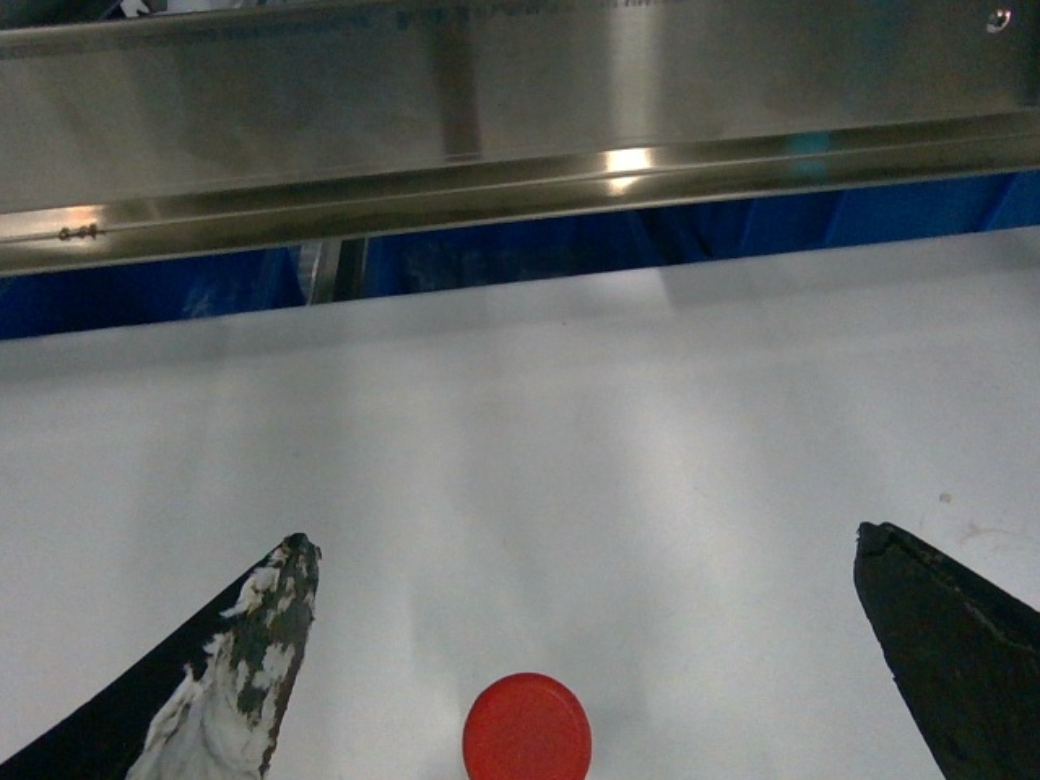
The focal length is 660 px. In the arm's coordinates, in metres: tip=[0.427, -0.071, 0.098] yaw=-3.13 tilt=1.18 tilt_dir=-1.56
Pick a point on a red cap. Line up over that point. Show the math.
Red cap: at (528, 730)
Spot straight below the gripper: (575, 714)
Offset right in the image ≈ -0.014 m
Offset up in the image ≈ -0.004 m
Image right, in the arm's axes = (cos(yaw), sin(yaw)) = (cos(-3.13), sin(-3.13)) = (-1.000, -0.012)
Image up, in the arm's axes = (-sin(yaw), cos(yaw)) = (0.012, -1.000)
Move = offset right · image right + offset up · image up = -0.014 · (-1.000, -0.012) + (-0.004) · (0.012, -1.000) = (0.014, 0.004) m
New position = tip + move = (0.427, -0.071) + (0.014, 0.004) = (0.441, -0.067) m
Distance to move = √(0.014² + 0.004²) = 0.015 m
Lined up to begin with (within 0.02 m)? 0.015 < 0.02, so yes
